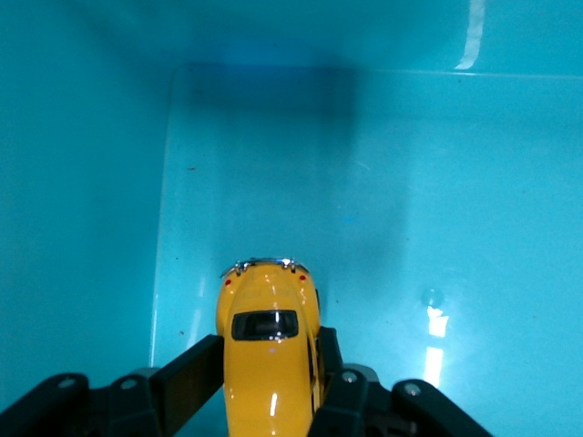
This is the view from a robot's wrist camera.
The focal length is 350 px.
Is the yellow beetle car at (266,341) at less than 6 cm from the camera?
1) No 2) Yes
1) No
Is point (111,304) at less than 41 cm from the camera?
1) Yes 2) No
1) Yes
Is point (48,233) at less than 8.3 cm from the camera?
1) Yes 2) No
2) No
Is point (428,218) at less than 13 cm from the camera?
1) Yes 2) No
2) No
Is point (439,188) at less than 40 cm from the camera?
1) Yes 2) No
1) Yes
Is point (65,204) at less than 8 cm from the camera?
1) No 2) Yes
1) No
